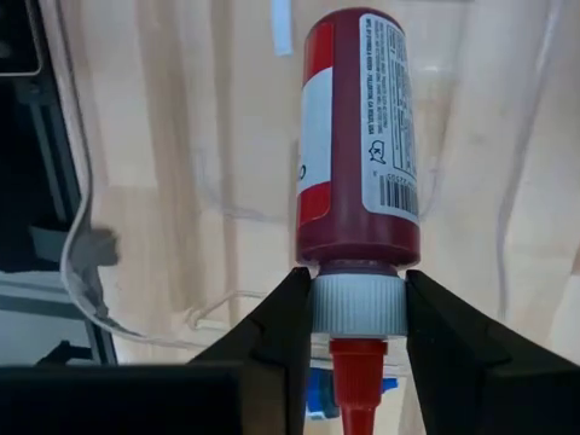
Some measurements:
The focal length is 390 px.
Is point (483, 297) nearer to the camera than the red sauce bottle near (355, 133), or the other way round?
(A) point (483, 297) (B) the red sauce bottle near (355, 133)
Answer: B
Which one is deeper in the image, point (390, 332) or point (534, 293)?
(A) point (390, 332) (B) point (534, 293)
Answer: B
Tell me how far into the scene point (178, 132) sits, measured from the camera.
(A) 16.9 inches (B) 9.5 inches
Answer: B
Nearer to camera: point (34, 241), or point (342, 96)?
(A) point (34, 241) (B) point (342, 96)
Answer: B
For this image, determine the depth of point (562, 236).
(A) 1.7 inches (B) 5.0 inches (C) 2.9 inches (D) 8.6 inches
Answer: D
